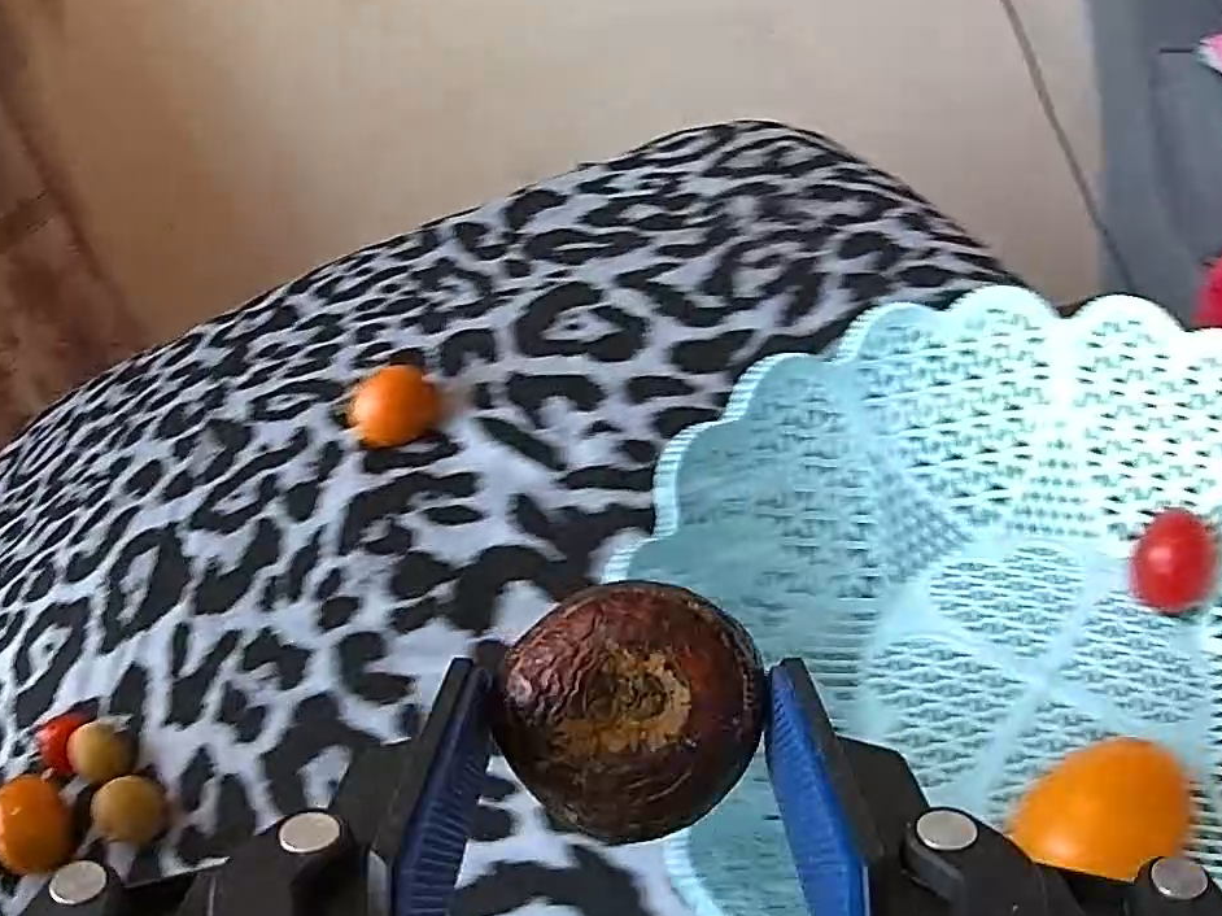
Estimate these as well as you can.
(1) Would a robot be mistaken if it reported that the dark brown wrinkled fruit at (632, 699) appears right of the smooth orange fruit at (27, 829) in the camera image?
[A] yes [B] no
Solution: [B] no
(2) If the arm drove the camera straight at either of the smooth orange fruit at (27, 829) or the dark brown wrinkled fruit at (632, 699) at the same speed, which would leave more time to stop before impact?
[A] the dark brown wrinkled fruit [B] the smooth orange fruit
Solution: [B] the smooth orange fruit
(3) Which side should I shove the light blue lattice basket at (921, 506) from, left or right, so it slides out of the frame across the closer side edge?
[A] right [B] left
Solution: [B] left
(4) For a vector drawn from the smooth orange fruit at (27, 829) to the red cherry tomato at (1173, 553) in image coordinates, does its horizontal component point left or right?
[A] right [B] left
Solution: [A] right
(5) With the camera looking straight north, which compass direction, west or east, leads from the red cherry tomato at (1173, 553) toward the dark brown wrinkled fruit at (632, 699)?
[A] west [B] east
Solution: [A] west
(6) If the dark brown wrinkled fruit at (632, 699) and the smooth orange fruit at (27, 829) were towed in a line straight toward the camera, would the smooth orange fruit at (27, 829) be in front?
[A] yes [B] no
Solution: [B] no
